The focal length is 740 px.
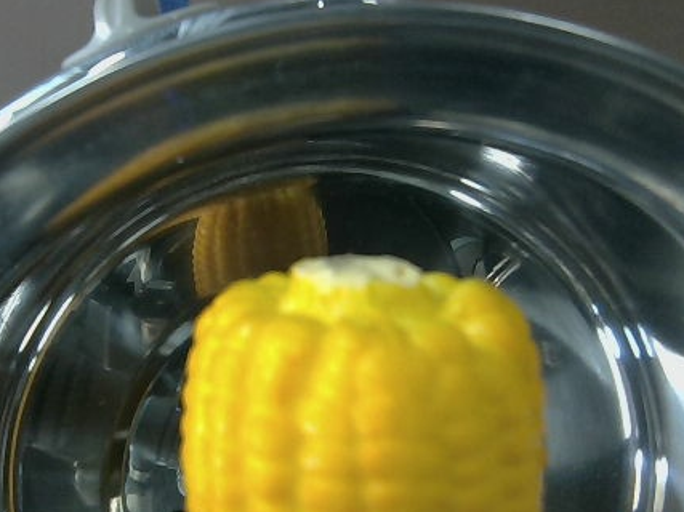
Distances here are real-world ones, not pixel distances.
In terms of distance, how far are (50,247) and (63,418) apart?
74mm

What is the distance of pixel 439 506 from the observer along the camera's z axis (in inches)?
4.13

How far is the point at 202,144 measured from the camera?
0.14 metres

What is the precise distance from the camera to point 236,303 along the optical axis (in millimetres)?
118

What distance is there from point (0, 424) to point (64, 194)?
0.09 metres

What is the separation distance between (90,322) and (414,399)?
0.400 feet

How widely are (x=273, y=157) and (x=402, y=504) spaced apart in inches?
4.12

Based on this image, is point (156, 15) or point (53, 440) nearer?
point (53, 440)

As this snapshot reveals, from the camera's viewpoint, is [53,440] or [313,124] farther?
[53,440]

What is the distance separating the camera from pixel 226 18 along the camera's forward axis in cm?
12.6

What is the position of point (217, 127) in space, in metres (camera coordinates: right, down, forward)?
(-0.023, -0.024, 0.137)

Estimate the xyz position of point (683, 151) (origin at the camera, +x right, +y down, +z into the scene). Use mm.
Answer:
(65, -20, 147)

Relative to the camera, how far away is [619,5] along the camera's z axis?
27.0cm

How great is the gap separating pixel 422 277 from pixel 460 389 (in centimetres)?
2.2

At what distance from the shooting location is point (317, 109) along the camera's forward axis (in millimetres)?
139

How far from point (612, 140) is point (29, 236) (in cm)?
11.3

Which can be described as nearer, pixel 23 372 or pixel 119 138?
pixel 119 138

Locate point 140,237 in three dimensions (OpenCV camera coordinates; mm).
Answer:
(-53, -5, 190)

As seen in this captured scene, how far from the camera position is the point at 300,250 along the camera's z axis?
0.21m

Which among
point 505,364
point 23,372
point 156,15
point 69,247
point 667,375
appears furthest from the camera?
point 156,15

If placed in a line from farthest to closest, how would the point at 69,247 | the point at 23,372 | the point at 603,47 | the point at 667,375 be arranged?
the point at 667,375 → the point at 23,372 → the point at 69,247 → the point at 603,47

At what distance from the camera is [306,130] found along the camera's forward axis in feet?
0.48

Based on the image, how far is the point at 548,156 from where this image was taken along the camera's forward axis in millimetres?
154
